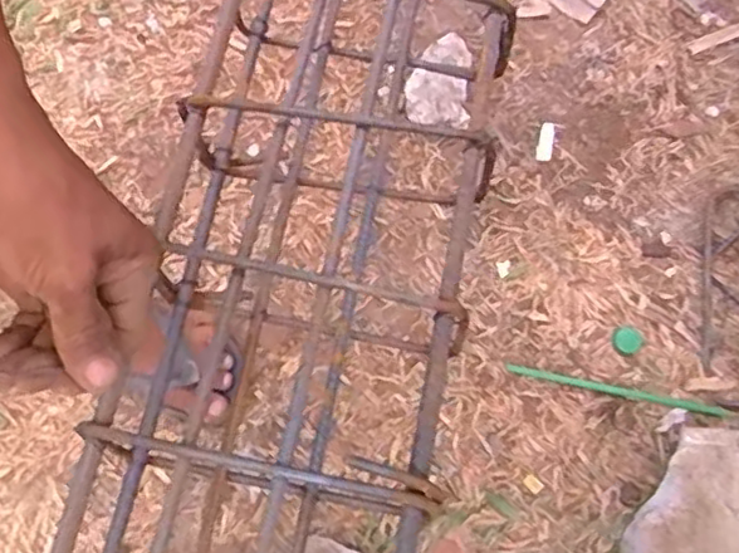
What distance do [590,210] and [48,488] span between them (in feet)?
2.123

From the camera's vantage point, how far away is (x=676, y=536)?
680mm

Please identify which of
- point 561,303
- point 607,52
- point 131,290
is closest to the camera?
point 131,290

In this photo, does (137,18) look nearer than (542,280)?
No

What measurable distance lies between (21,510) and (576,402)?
57.1 centimetres

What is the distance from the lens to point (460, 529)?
2.442ft

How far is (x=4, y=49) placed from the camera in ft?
0.973

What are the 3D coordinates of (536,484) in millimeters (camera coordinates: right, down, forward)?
(165, 206, 760)

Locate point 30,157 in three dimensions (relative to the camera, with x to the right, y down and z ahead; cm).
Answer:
(-13.2, -4.6, 29.9)

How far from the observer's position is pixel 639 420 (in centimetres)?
78.6

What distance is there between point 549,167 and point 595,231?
9.2 centimetres

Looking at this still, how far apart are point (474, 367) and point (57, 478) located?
0.442m

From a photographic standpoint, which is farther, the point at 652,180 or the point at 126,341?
the point at 652,180

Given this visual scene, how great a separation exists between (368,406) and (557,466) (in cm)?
20.0

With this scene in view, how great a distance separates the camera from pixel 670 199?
2.865 feet

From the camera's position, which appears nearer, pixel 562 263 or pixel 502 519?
pixel 502 519

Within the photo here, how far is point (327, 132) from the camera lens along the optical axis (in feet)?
3.005

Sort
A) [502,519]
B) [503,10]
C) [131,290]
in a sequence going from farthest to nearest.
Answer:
[502,519] → [503,10] → [131,290]

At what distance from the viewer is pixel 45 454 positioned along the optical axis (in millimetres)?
783

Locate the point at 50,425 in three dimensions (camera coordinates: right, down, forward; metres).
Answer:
(-0.330, 0.154, 0.795)

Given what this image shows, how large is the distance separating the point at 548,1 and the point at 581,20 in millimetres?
47

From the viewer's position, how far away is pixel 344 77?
923 mm

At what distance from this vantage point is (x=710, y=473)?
698 mm
